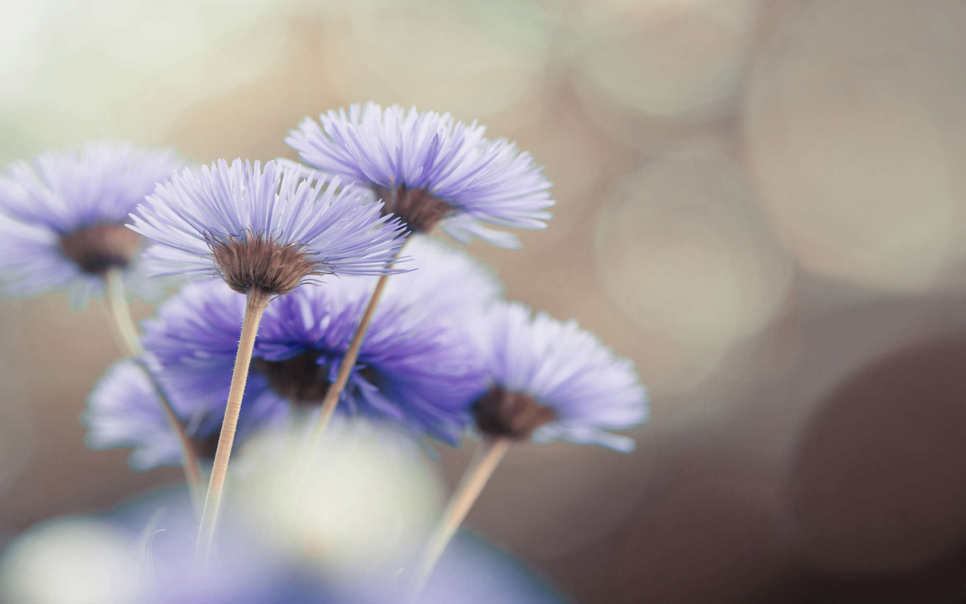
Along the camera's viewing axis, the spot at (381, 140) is 0.105 m out.
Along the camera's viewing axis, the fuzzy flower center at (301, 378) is 0.117 m out.
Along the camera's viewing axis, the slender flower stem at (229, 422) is 0.089 m out.
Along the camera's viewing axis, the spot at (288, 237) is 0.094 m out.
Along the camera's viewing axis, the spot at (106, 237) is 0.131 m out.
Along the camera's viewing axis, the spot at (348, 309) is 0.116 m out.
